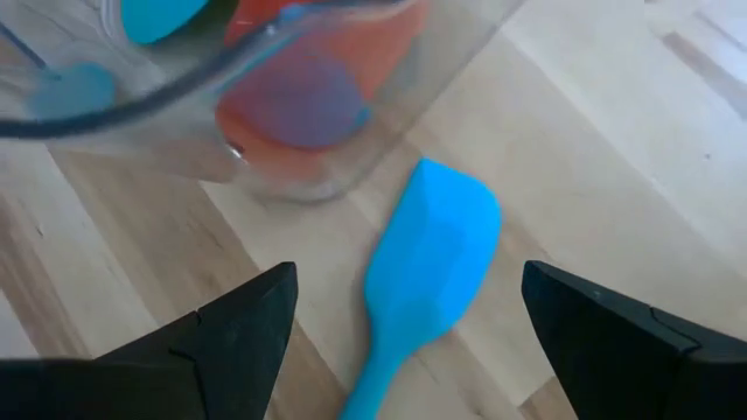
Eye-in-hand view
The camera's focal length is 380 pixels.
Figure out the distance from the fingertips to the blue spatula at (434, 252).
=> 2.7 cm
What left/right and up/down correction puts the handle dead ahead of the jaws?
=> Left 1.0 cm, down 3.8 cm
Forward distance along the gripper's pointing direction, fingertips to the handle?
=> 0.6 cm
